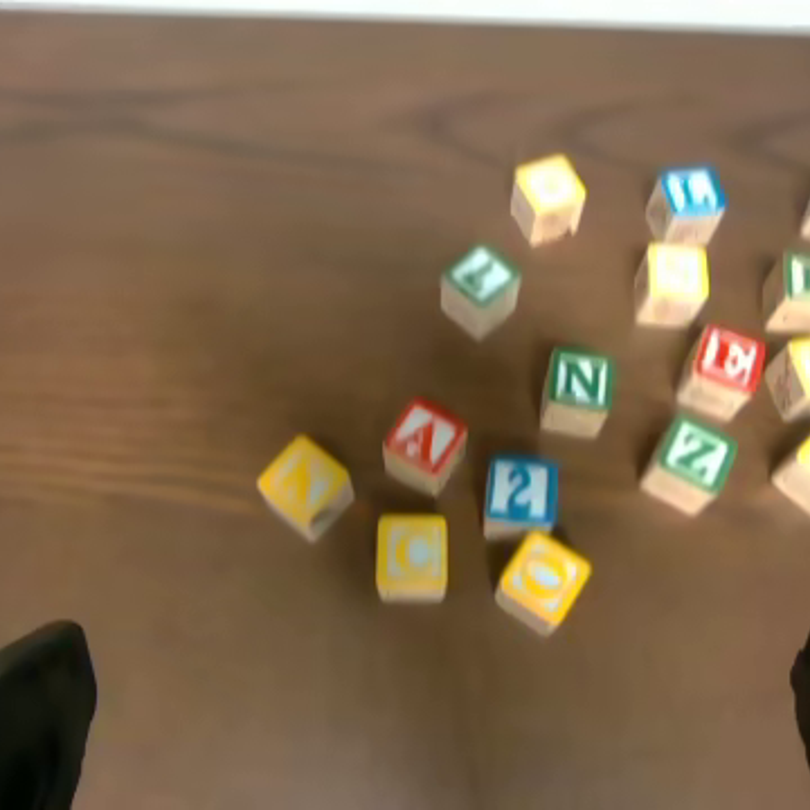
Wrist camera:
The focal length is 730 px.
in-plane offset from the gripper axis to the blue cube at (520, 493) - 37mm to the right, 104mm down
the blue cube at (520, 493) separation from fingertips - 229mm
